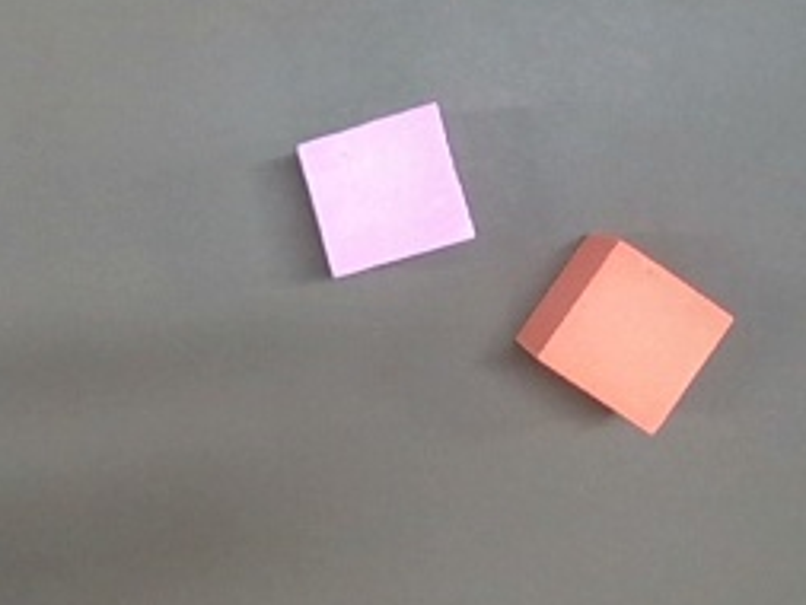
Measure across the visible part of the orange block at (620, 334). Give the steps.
True size ≈ 5.9 cm
Edge pixels: (584, 388), (664, 272)
Size in the image = √((664 − 584)² + (388 − 272)²) = 141 px
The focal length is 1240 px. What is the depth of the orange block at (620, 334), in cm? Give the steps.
Depth = focal length × true size ÷ size in the image = 1240 × 5.9 ÷ 141 = 51.9 cm
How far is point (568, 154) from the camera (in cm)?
57.9
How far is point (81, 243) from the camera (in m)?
0.591
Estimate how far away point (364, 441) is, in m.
0.586
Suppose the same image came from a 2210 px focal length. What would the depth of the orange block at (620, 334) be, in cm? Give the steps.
Depth = focal length × true size ÷ size in the image = 2210 × 5.9 ÷ 141 = 92.5 cm
